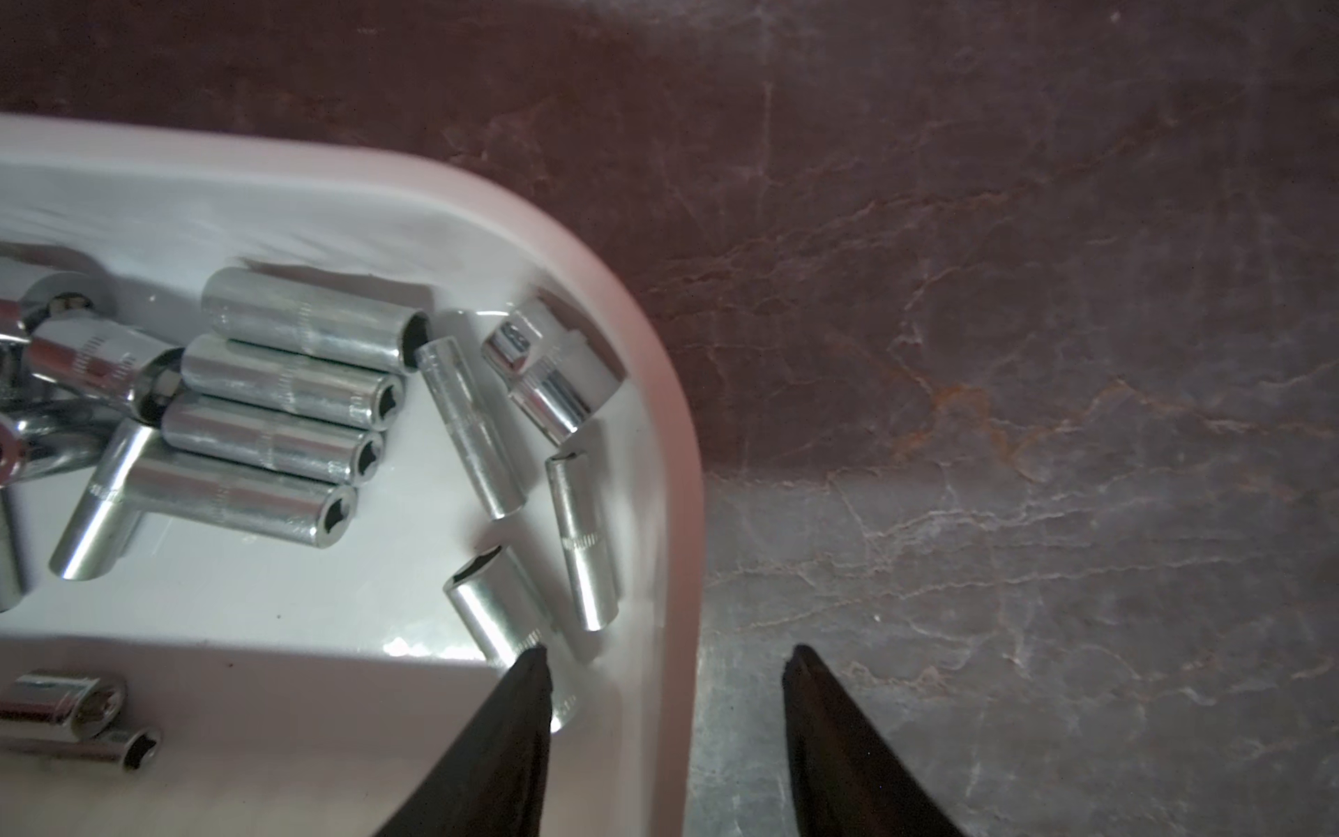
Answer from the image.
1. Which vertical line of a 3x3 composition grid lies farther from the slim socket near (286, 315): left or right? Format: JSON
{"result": "right"}
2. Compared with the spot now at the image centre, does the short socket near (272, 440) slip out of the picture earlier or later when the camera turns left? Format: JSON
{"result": "later"}
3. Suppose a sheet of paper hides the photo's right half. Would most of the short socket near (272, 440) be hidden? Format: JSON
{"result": "no"}
